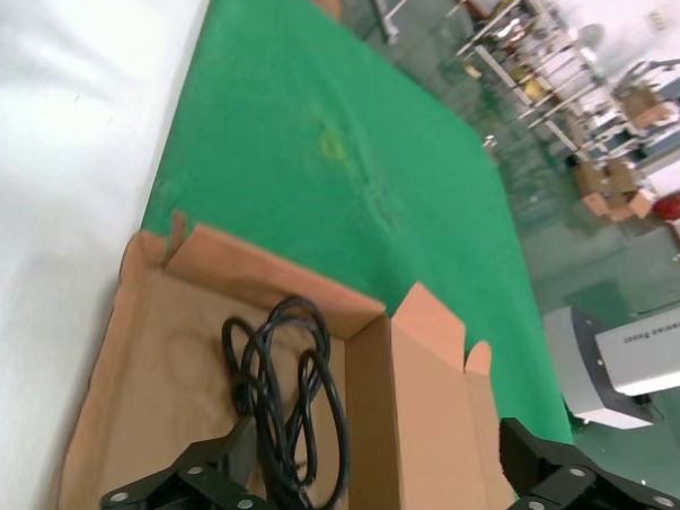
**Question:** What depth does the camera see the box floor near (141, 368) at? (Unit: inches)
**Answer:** Estimated at 10.7 in.

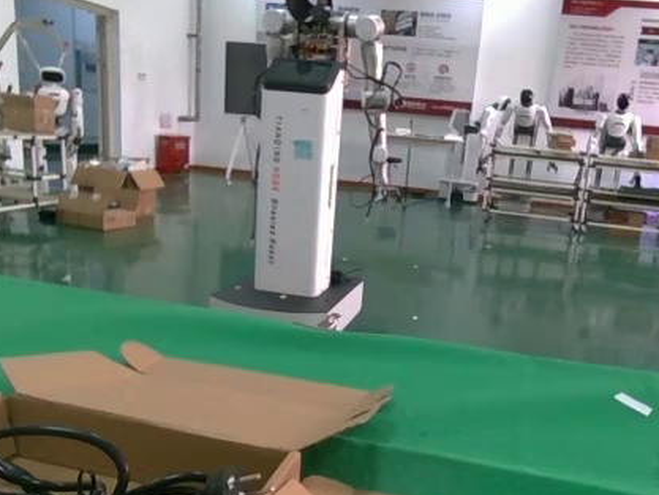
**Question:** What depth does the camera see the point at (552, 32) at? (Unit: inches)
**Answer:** Estimated at 242.1 in.

